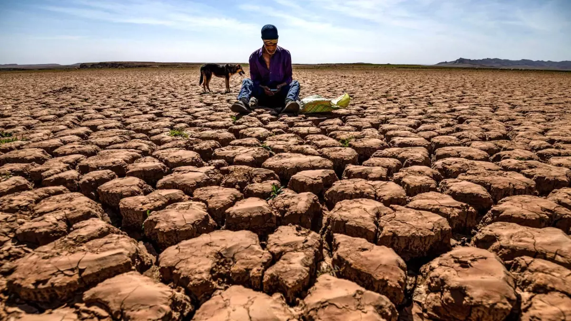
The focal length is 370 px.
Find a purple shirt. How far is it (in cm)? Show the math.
Pixel: (274, 70)
Endpoints: (250, 71), (290, 65)
Size in pixels = √((290 - 250)² + (71 - 65)²) = 40 px
Real size ≈ 46.1 cm
Depth = focal length × real size / size in pixels = 370 × 46.1 / 40 = 426.4 cm
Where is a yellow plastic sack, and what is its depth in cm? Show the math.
Pixel: (323, 104)
Endpoints: (300, 106), (350, 100)
Size in pixels = √((350 - 300)² + (106 - 100)²) = 50 px
Real size ≈ 51.0 cm
Depth = focal length × real size / size in pixels = 370 × 51.0 / 50 = 377.4 cm
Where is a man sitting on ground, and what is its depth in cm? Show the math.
Pixel: (269, 77)
Endpoints: (268, 105), (273, 25)
Size in pixels = √((273 - 268)² + (105 - 25)²) = 80 px
Real size ≈ 89.8 cm
Depth = focal length × real size / size in pixels = 370 × 89.8 / 80 = 415.3 cm
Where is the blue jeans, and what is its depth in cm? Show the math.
Pixel: (269, 100)
Endpoints: (240, 92), (299, 95)
Size in pixels = √((299 - 240)² + (95 - 92)²) = 59 px
Real size ≈ 67.0 cm
Depth = focal length × real size / size in pixels = 370 × 67.0 / 59 = 420.2 cm
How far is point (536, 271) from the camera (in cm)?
157.2
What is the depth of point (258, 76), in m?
4.243
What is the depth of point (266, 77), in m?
4.216
